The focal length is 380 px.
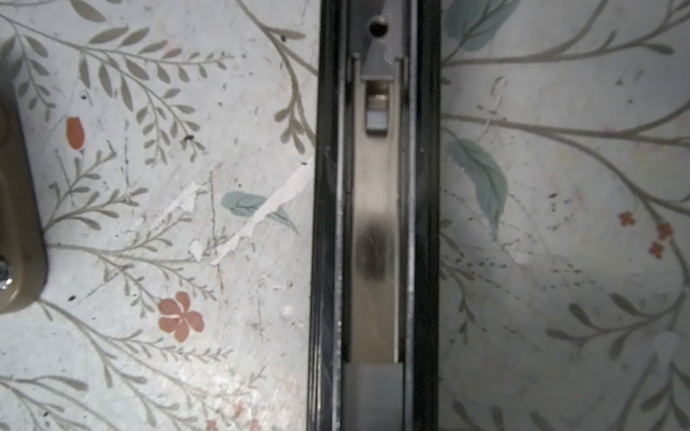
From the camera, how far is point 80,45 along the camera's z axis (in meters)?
0.127

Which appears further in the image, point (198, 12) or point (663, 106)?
point (198, 12)

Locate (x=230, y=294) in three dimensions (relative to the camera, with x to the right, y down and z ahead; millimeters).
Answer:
(-34, 22, 115)

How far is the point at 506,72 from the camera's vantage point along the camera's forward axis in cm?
10.4

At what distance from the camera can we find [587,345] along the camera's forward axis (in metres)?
0.096

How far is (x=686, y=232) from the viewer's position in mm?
93

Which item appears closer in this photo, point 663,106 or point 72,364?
point 663,106

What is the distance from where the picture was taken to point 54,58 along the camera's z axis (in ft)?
0.422

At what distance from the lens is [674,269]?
0.307ft

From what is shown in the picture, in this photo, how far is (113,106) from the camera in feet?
0.408

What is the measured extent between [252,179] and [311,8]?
4.9 centimetres

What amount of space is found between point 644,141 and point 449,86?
5.3cm

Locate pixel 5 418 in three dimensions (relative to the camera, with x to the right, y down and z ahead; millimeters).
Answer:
(-108, 62, 127)

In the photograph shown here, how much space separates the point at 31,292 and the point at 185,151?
0.206ft

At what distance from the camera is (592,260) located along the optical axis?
9.7 cm

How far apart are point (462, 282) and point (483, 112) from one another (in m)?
0.044

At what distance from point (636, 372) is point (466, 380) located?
0.045 meters

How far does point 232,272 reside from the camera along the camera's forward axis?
4.54 inches

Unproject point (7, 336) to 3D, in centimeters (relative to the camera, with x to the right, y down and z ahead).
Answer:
(-10.7, 3.7, 12.8)

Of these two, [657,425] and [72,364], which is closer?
[657,425]

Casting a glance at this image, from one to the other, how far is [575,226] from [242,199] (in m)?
0.094
